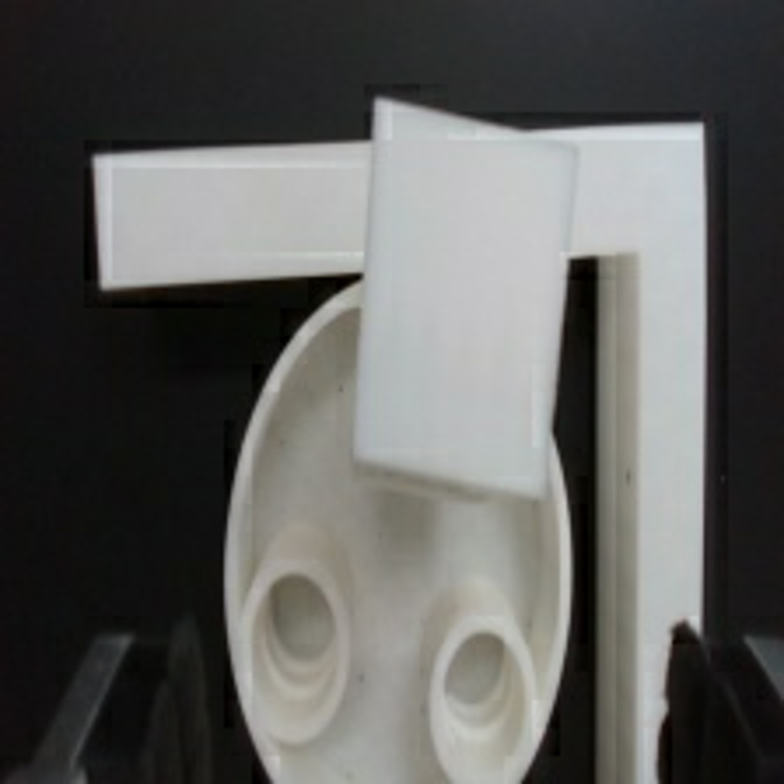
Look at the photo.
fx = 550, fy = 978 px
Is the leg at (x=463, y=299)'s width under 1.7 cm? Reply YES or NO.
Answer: NO.
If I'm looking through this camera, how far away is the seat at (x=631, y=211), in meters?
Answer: Around 0.157 m.
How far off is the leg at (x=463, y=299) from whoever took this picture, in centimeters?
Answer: Around 9.6 cm.
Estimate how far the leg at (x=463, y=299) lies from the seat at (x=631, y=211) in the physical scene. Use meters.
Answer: Around 0.084 m.
